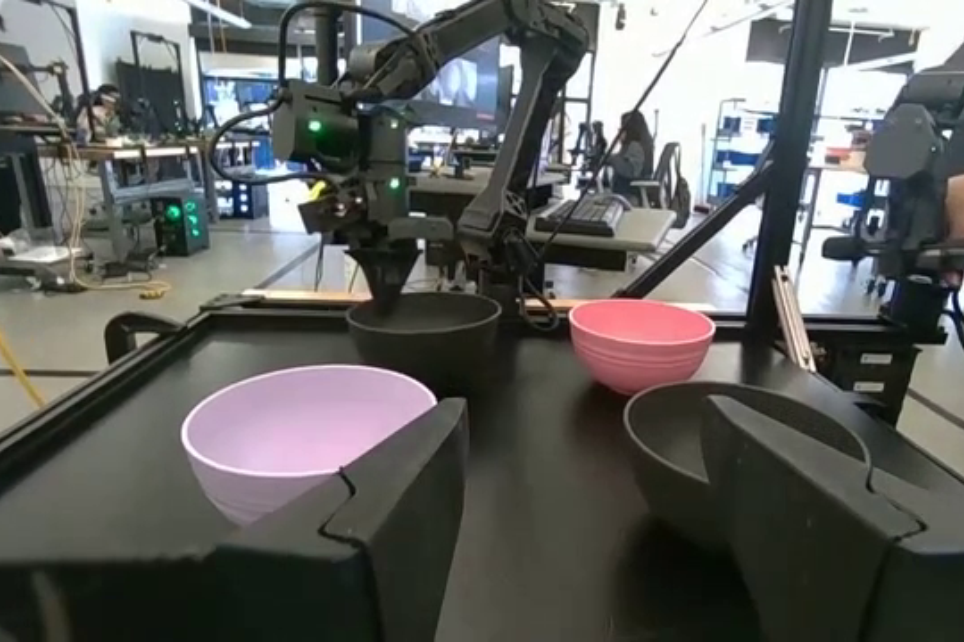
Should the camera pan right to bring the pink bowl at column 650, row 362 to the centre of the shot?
Yes
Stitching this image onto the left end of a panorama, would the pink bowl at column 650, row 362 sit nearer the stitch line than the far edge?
Yes
